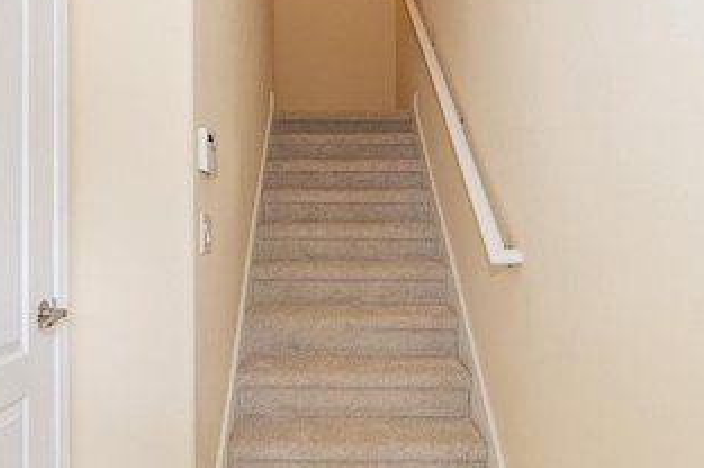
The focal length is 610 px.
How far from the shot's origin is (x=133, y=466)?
1561mm

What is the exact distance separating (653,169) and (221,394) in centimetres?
142

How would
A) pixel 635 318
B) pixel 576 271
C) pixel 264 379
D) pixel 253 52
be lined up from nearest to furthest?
pixel 635 318 < pixel 576 271 < pixel 264 379 < pixel 253 52

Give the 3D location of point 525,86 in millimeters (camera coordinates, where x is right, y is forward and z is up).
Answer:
(457, 1777, 406)

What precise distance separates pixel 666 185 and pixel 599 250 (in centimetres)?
26

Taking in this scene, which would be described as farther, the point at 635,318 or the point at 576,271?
the point at 576,271

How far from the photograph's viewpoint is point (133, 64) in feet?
5.11

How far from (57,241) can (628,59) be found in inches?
52.1

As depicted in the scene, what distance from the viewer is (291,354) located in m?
2.47

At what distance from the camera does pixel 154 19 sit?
1.56 meters

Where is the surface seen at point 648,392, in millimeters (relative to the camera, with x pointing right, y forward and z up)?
(501, 1158, -275)

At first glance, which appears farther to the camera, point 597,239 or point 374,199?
point 374,199

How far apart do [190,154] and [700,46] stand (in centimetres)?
111

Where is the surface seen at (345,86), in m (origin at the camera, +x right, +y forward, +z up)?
(-0.09, 4.73, 1.13)

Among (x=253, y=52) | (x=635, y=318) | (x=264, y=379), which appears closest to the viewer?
(x=635, y=318)

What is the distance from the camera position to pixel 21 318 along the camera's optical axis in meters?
1.30

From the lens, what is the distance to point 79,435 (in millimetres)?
1547

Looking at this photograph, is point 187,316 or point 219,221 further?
point 219,221

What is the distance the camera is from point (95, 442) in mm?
1552

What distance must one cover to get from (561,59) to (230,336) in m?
1.37

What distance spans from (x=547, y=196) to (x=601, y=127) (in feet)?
1.03

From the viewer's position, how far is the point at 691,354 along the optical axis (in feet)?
3.42

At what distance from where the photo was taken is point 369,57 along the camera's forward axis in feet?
15.6
